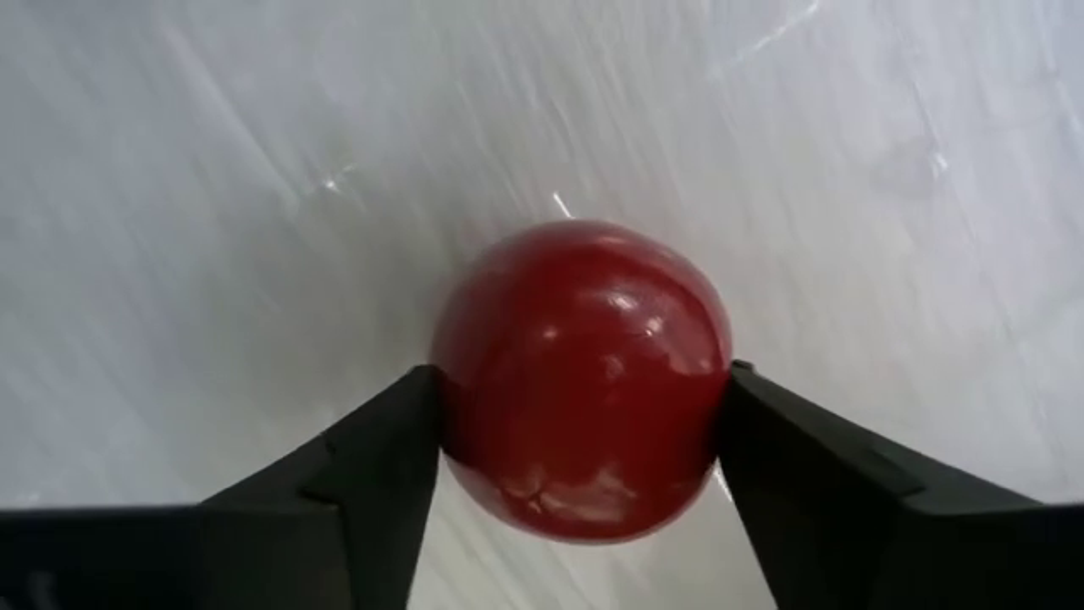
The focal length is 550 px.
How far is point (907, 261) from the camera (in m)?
0.157
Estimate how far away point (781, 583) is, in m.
0.082
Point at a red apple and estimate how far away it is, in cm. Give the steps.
Position in the image: (581, 380)
Endpoints: (548, 536), (606, 225)
Apparent size = √((606 − 548)² + (536 − 225)²) = 316 px
Real size ≈ 5.6 cm
Distance = focal length × real size / apparent size = 550 × 5.6 / 316 = 9.7 cm
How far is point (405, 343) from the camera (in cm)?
13.8
